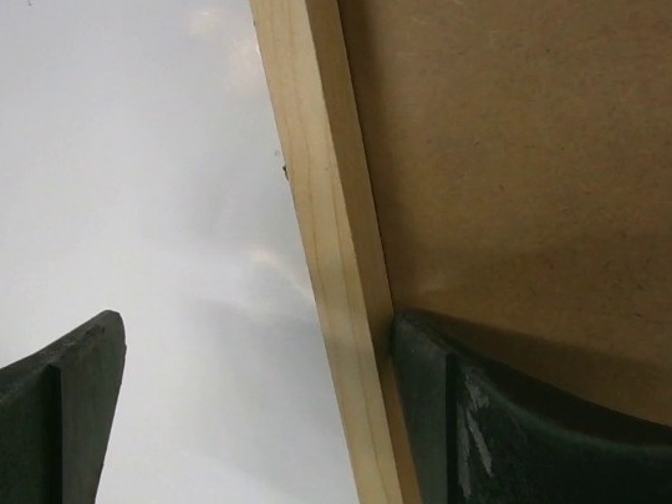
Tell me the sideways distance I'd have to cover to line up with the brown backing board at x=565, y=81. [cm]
About 6.3 cm right, I think.
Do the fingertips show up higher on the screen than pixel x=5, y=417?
Yes.
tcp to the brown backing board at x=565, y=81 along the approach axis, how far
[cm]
1.4 cm.
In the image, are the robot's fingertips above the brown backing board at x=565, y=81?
No.
